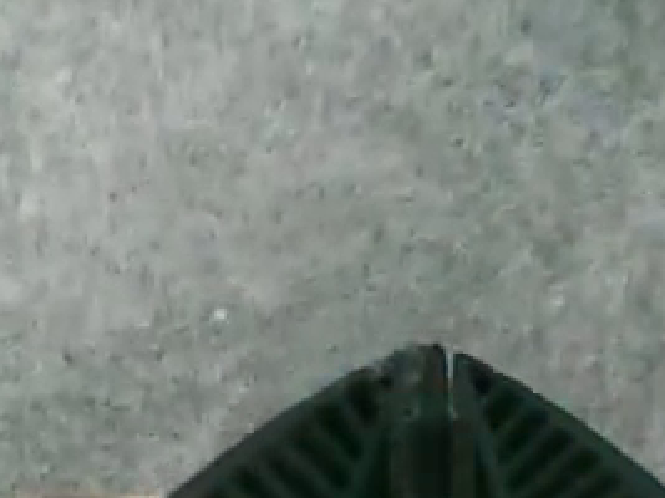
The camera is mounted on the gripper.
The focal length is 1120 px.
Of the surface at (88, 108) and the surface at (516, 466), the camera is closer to the surface at (516, 466).
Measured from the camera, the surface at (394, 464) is 0.12 m away.
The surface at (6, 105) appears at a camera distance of 0.23 m.
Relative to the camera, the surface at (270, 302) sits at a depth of 0.24 m.
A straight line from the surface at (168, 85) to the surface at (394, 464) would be 0.13 m long.
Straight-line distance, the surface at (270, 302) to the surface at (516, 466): 0.13 m.
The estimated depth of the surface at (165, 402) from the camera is 0.25 m.
